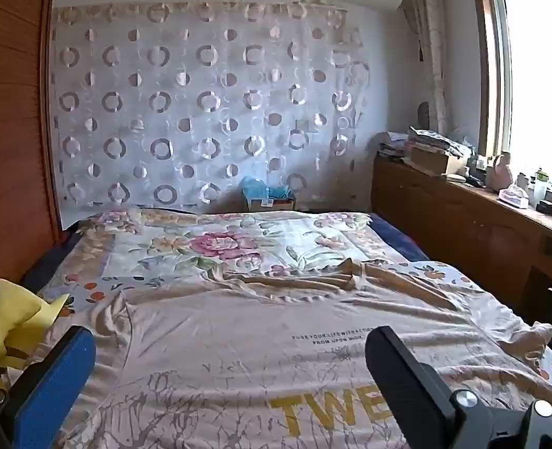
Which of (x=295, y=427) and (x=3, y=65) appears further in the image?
(x=3, y=65)

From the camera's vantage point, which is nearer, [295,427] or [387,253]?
[295,427]

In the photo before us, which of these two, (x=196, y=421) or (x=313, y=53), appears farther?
(x=313, y=53)

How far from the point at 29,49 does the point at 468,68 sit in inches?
93.20

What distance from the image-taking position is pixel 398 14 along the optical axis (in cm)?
198.5

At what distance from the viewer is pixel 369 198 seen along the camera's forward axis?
7.908ft

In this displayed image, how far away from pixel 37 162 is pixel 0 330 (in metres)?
0.854

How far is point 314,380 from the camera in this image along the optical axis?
0.946 ft

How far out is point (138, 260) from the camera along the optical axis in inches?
40.00

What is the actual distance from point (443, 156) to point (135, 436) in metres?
1.912

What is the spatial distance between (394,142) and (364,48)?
712 mm

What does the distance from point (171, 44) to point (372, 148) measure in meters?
1.575

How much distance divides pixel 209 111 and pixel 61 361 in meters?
2.068

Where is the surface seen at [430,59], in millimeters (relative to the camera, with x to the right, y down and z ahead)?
(1116, -1140, 1852)

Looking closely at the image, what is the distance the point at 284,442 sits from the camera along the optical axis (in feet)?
0.714

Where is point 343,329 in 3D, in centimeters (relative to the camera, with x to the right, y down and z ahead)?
(8.4, 12.4, 37.0)

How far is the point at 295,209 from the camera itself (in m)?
2.152

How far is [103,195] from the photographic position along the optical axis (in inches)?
76.50

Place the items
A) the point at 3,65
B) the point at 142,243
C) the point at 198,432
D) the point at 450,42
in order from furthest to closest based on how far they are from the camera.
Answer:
the point at 450,42
the point at 142,243
the point at 3,65
the point at 198,432

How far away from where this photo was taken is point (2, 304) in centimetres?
36.6

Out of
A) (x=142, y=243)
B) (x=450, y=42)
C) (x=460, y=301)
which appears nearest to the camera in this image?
(x=460, y=301)

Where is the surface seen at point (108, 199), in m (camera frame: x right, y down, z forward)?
(-1.114, -0.182, 1.962)

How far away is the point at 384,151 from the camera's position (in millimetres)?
2247
